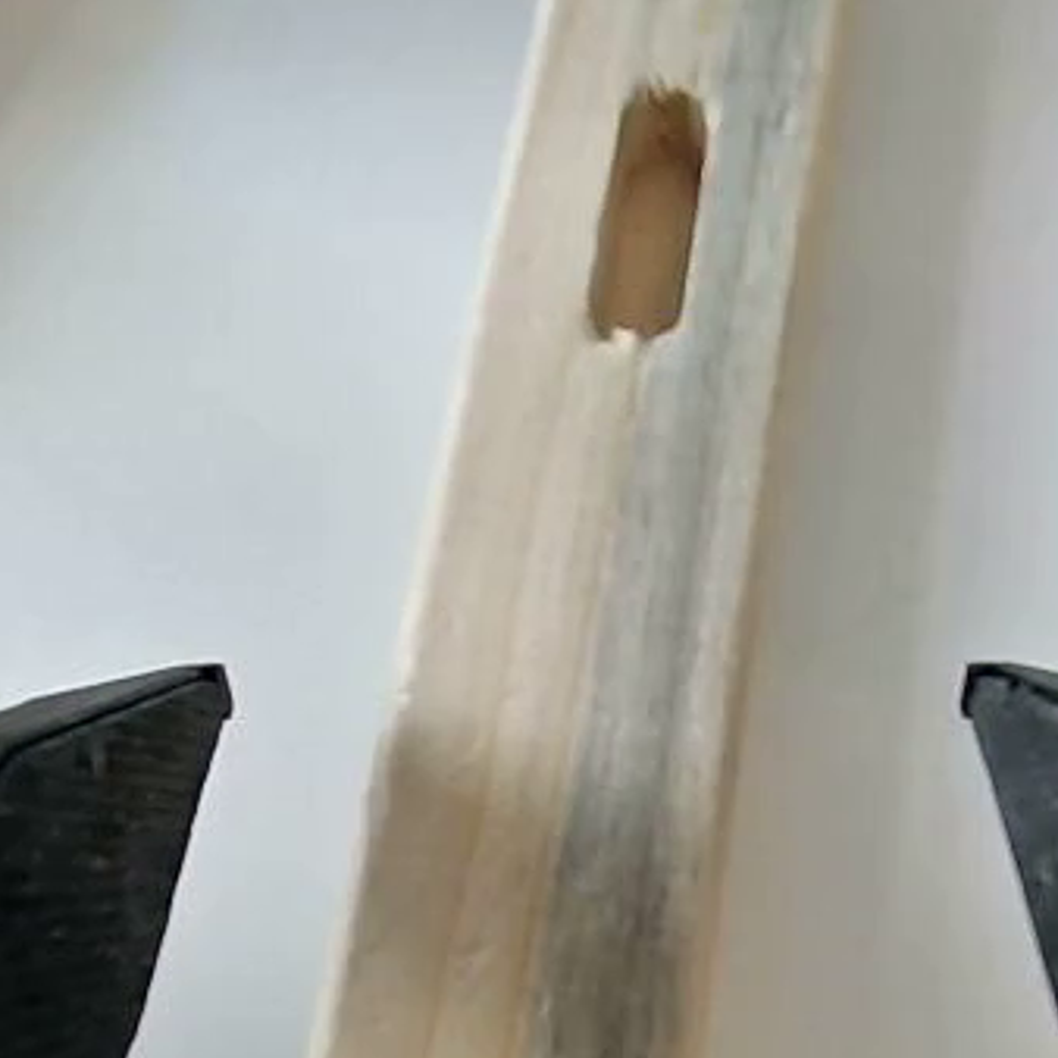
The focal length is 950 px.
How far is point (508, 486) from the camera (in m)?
0.110
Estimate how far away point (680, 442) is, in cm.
10.8
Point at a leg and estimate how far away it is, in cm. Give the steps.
Pixel: (615, 552)
Endpoints: (425, 533), (748, 575)
Size in pixels = √((748 − 425)² + (575 − 533)²) = 326 px
True size ≈ 3.7 cm
Distance = focal length × true size ÷ size in pixels = 950 × 3.7 ÷ 326 = 10.8 cm
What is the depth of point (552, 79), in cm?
12.3
